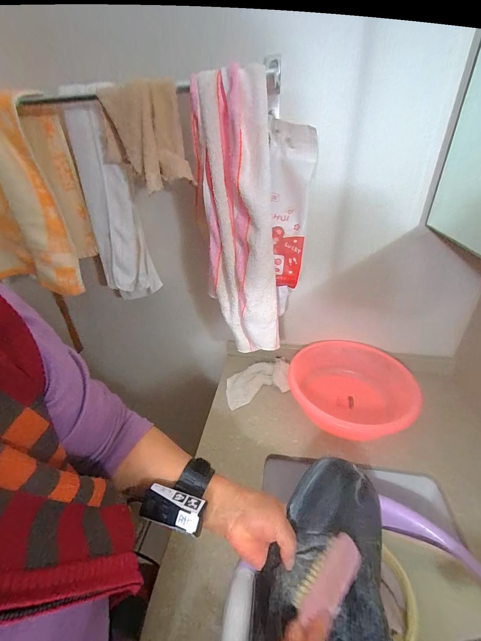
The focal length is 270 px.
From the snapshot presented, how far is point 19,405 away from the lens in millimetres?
188

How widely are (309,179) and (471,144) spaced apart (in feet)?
0.827

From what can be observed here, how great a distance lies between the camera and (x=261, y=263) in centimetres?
43.5

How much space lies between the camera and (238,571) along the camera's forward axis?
34.9 centimetres

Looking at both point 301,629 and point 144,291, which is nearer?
point 301,629

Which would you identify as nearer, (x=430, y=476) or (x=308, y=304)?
(x=430, y=476)

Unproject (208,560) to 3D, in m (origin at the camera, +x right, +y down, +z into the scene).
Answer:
(-0.044, 0.335, 0.373)

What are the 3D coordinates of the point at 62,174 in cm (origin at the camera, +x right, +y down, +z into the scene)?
(-35.6, -29.3, 53.6)

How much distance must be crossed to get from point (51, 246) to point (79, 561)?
21.53 inches

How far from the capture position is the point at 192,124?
15.84 inches

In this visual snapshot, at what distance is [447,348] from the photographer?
0.624m

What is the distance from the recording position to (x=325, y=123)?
0.520 meters

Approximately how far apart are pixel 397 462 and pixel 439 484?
64 mm

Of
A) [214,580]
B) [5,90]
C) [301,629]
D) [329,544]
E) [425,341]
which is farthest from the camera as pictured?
[425,341]

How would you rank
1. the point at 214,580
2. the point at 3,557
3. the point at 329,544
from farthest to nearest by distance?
the point at 214,580, the point at 329,544, the point at 3,557

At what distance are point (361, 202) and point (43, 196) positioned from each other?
23.98 inches

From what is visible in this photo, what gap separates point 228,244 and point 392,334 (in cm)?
46.6

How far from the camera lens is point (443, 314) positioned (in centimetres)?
59.2

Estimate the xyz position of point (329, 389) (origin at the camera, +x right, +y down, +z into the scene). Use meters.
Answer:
(0.206, 0.161, 0.623)

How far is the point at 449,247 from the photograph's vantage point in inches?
20.17

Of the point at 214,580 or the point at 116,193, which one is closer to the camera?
the point at 214,580

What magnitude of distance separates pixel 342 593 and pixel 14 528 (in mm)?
331

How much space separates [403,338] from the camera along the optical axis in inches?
25.53
